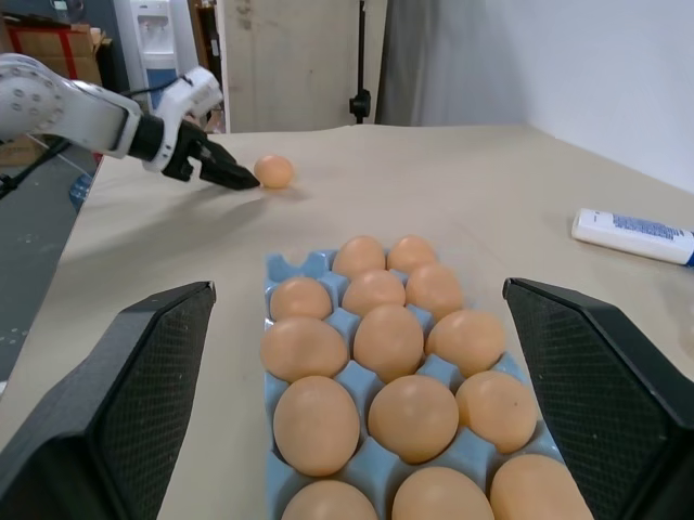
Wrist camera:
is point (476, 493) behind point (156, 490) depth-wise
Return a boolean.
true
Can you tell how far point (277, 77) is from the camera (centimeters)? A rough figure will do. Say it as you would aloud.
one hundred three centimetres
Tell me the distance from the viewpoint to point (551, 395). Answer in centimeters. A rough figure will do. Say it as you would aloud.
eight centimetres
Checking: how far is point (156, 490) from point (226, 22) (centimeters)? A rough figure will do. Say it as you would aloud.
one hundred seven centimetres
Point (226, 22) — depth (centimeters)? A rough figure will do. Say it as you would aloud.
ninety-five centimetres
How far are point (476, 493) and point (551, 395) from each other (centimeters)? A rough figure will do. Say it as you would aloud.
eleven centimetres
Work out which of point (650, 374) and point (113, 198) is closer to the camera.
point (650, 374)
